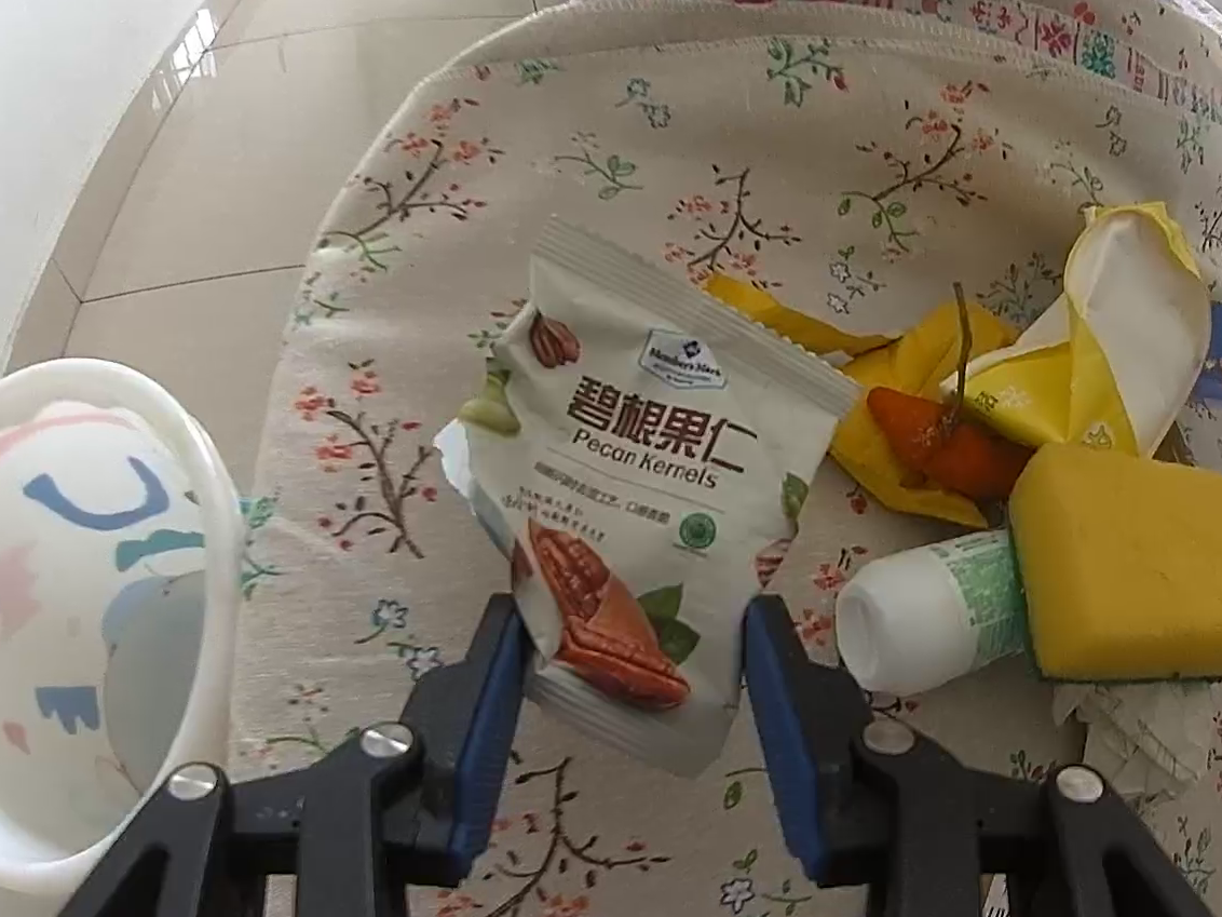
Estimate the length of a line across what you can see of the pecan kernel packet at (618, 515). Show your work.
Actual size: about 7.6 cm
Opposite edges: (540, 675), (723, 303)
Size in the image = sqrt((723 - 540)^2 + (675 - 303)^2) = 415 px
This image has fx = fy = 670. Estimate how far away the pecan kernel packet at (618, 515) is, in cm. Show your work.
Distance from the camera = focal length * actual size / size in the image = 670 * 7.6 / 415 = 12.3 cm
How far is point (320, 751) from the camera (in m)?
0.136
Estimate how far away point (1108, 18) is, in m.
0.179
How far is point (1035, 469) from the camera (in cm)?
15.2
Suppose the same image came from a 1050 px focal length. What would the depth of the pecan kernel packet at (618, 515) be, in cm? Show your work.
Distance from the camera = focal length * actual size / size in the image = 1050 * 7.6 / 415 = 19.2 cm
